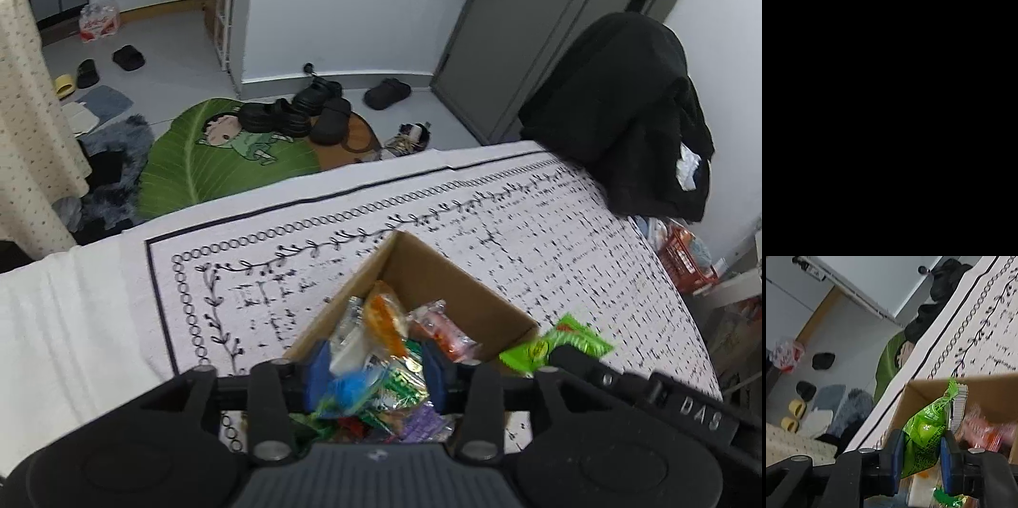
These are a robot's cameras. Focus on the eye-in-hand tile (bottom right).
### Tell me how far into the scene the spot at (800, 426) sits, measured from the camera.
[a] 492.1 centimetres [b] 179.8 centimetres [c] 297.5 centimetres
[b]

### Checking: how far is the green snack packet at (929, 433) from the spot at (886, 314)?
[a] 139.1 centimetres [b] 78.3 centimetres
[a]

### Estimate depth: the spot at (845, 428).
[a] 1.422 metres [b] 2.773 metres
[a]

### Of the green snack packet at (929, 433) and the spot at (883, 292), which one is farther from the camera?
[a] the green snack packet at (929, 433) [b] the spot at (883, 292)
[b]

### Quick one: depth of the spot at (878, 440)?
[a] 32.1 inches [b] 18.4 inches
[b]

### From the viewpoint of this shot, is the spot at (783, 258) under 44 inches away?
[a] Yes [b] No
[b]

